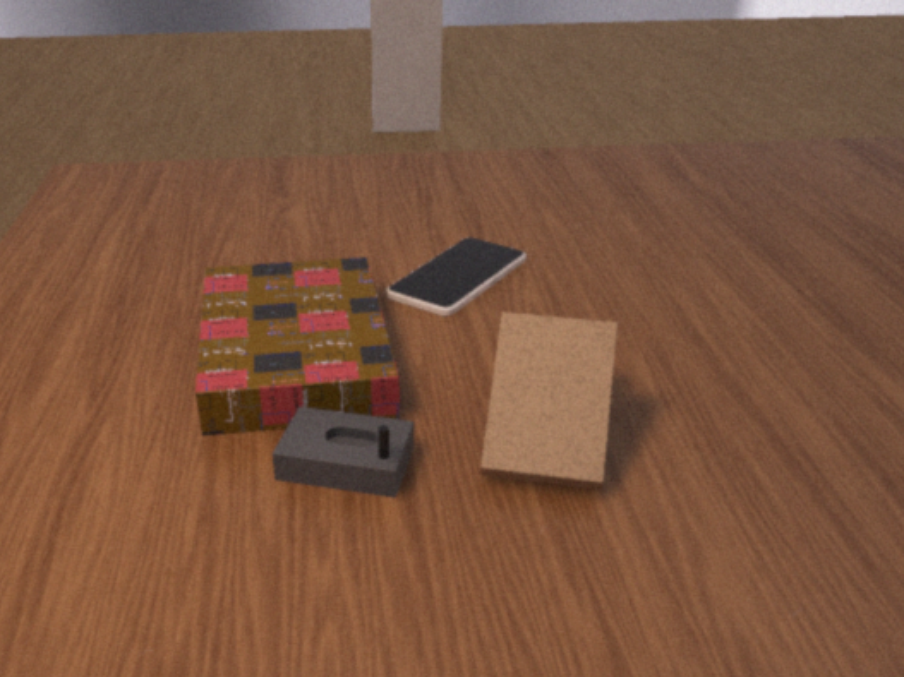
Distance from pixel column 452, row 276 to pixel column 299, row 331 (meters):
0.192
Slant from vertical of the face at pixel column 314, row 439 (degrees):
90
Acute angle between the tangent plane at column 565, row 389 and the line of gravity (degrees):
54
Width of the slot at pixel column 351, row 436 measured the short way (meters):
0.019
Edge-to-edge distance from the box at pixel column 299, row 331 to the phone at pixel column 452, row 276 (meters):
0.016
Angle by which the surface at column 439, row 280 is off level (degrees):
0
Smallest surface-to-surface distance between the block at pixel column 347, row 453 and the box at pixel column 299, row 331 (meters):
0.005
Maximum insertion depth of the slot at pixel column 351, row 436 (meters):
0.008
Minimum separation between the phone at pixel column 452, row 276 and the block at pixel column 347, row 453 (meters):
0.184
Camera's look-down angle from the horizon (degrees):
30
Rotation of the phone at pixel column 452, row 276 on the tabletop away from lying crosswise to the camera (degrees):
58
